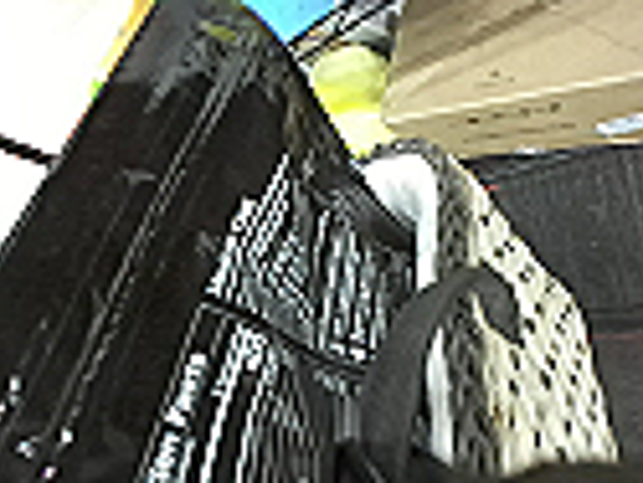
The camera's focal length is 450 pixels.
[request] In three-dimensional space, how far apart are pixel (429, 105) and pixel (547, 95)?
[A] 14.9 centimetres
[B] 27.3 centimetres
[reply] A
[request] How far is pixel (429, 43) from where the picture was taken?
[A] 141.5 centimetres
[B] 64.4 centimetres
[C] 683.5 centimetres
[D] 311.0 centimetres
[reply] B
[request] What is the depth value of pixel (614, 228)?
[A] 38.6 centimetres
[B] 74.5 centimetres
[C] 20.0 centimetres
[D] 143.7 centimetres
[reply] B
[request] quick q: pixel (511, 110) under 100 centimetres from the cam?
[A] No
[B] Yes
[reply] B
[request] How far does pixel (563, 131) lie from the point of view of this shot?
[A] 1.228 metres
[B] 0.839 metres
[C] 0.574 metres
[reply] C
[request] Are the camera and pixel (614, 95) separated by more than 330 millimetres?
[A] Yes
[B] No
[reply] A
